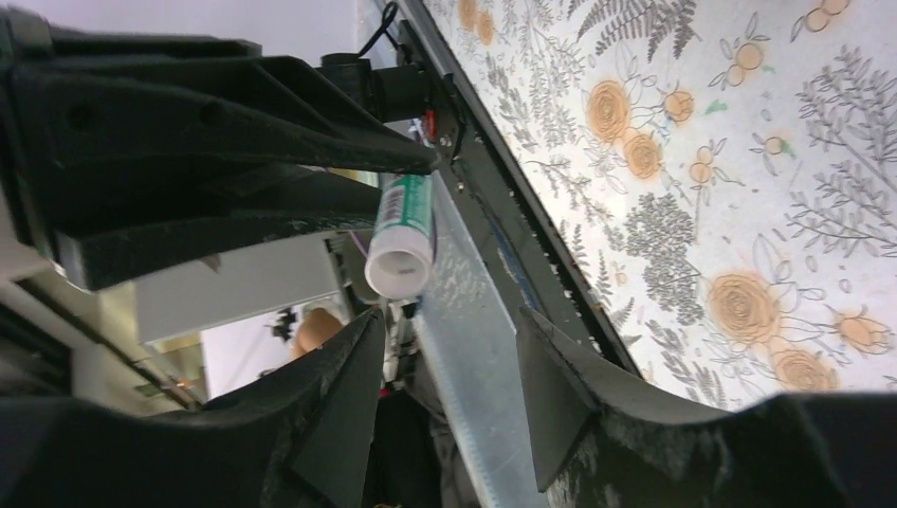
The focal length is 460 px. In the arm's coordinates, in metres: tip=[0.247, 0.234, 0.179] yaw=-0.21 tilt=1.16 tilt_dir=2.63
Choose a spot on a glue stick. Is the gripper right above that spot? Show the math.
Glue stick: at (400, 253)
Spot straight below the gripper: (797, 207)
Gap right in the picture ≈ -0.004 m
Gap up in the picture ≈ 0.025 m (as if seen from straight overhead; perspective puts the point's pixel below the landing spot)
Picture right, in the arm's axes = (cos(yaw), sin(yaw)) = (cos(-0.21), sin(-0.21)) = (0.978, -0.208)
Picture up, in the arm's axes = (-sin(yaw), cos(yaw)) = (0.208, 0.978)
Move = gap right · picture right + gap up · picture up = -0.004 · (0.978, -0.208) + 0.025 · (0.208, 0.978) = (0.001, 0.025) m
Target = tip + move = (0.247, 0.234) + (0.001, 0.025) = (0.248, 0.259) m
Length of the move = √(0.001² + 0.025²) = 0.025 m
Lined up (within 0.02 m)? 0.025 ≥ 0.02, so no
